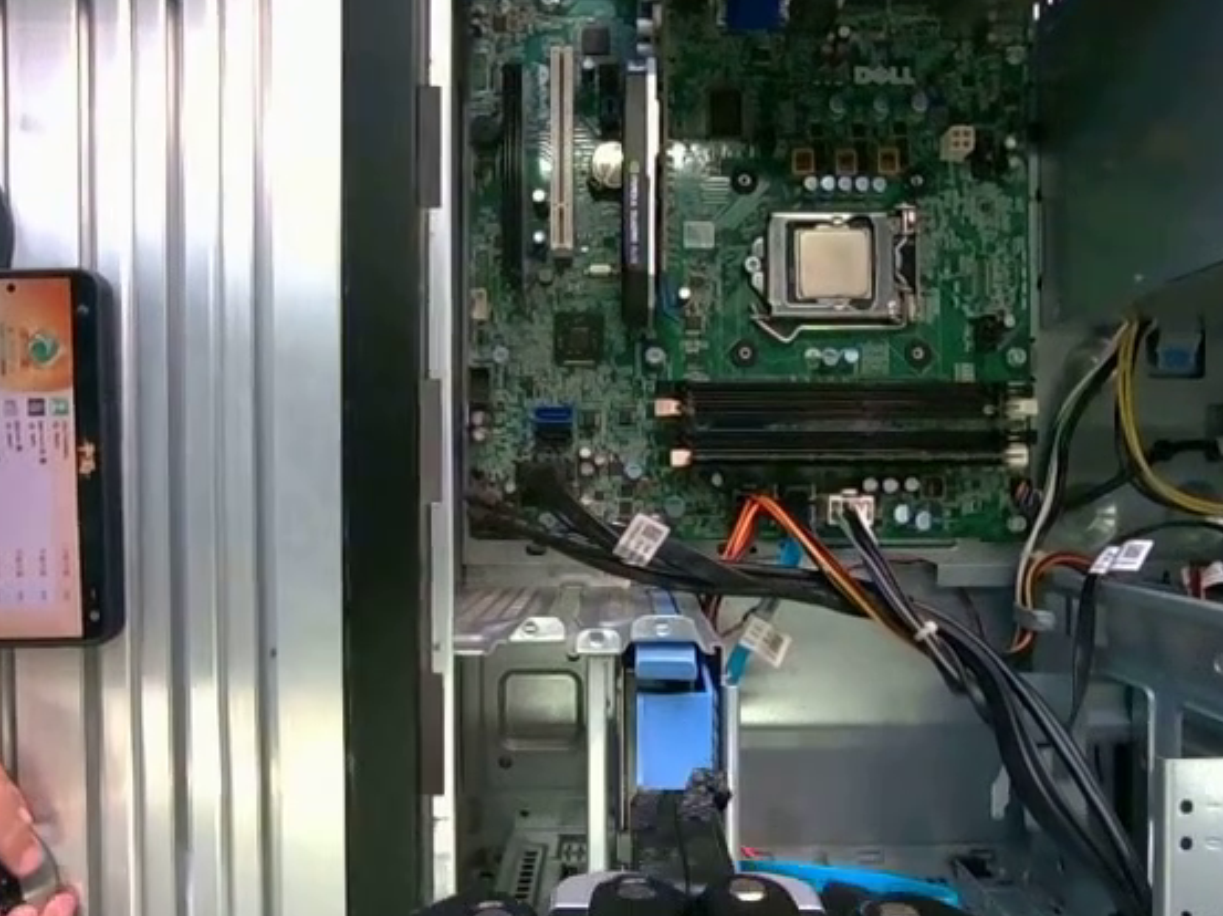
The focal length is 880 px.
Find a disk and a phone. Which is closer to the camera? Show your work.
Disk: at (669, 755), depth ≈ 23.8 cm
Phone: at (18, 454), depth ≈ 38.2 cm
Compare the depths: 23.8 < 38.2
Closer to the camera: disk
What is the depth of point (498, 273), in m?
0.377
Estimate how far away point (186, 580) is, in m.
0.397
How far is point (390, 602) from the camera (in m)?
0.220
